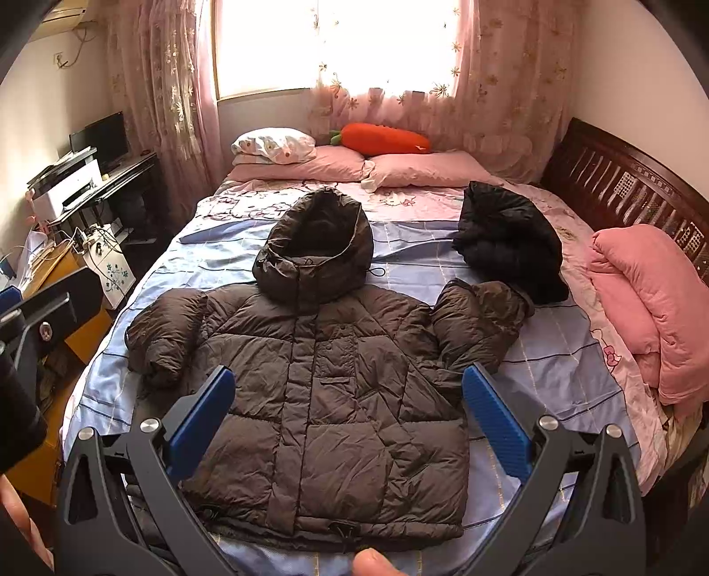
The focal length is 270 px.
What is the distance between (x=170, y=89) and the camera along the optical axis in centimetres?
96.5

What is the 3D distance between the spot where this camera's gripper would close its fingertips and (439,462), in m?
0.315

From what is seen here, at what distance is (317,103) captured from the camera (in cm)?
123.3

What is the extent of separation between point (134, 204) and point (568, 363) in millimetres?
2302

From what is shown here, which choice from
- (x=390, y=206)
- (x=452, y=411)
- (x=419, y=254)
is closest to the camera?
(x=452, y=411)

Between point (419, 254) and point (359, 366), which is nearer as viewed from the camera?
point (359, 366)

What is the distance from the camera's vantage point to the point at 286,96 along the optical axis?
1.232 meters

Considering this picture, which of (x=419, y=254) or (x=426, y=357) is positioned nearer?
(x=426, y=357)

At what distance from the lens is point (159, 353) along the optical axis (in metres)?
0.376

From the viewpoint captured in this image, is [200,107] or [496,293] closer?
[496,293]

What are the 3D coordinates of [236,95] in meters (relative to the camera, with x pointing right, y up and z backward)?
(-0.689, 1.158, -1.224)

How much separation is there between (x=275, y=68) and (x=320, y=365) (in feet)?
5.302

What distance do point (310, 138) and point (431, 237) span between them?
32.60 inches

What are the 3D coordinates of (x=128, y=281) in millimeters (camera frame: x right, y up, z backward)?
(-1390, 43, -1274)

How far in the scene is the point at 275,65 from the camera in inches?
44.85

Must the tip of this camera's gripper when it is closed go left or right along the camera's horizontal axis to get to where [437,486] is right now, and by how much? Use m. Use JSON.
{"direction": "right", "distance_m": 0.118}

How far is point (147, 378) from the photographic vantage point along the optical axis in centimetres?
40.1

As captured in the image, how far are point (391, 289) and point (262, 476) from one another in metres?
0.506

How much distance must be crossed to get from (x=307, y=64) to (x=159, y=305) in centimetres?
146.4

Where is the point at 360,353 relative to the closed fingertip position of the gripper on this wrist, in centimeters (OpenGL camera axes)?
(1.4, -8.5, -36.9)

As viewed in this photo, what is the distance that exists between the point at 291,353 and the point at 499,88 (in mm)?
1708

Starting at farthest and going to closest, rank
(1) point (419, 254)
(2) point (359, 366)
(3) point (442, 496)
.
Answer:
1. (1) point (419, 254)
2. (2) point (359, 366)
3. (3) point (442, 496)

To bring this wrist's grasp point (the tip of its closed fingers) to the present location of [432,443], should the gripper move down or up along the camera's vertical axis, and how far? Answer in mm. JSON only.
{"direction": "down", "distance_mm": 197}

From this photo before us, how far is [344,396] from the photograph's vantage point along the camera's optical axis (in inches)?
17.56

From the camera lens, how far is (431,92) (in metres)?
1.170

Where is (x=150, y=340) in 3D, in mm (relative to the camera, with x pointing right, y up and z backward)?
(-380, -98, -407)

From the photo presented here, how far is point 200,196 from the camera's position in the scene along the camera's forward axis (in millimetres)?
1493
